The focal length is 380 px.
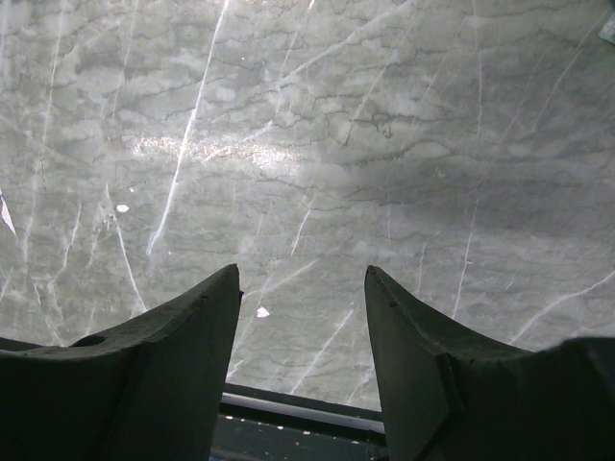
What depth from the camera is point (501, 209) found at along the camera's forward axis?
0.616 ft

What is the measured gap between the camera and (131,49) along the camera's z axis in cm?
18.3

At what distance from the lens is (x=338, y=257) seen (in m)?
0.216

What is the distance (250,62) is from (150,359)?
14.8 centimetres

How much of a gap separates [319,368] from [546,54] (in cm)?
21.8

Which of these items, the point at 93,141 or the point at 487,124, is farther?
the point at 93,141

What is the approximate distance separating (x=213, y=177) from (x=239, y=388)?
167 millimetres

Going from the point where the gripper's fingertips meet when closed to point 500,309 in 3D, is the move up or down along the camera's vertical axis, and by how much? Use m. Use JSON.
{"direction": "down", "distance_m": 0.028}

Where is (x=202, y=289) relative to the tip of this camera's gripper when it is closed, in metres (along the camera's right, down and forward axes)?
(-0.029, 0.000, -0.036)

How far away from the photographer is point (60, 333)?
0.946 ft

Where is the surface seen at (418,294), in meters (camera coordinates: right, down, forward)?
(0.060, 0.038, 0.218)

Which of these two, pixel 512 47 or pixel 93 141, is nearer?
pixel 512 47

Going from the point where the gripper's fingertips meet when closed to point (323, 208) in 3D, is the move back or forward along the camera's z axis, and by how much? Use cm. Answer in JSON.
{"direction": "forward", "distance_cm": 5.5}

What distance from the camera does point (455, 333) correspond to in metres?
0.082

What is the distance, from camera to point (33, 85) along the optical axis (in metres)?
0.201

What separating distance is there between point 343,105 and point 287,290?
4.51 inches

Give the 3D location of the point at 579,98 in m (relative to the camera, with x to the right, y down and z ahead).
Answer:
(0.114, -0.056, 0.161)

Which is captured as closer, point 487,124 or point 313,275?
point 487,124

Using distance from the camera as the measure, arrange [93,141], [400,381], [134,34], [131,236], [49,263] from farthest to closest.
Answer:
[49,263] → [131,236] → [93,141] → [134,34] → [400,381]

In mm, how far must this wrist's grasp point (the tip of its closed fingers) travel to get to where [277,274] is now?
82

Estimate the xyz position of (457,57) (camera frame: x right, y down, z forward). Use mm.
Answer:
(62, -74, 162)

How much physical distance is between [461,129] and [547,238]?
0.073m

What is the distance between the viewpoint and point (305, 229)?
211mm

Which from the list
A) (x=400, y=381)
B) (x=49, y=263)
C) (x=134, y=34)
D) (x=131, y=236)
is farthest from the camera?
(x=49, y=263)

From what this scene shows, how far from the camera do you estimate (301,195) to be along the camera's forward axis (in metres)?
0.202

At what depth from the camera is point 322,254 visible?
0.217 metres

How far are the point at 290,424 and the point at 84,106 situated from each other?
0.258 m
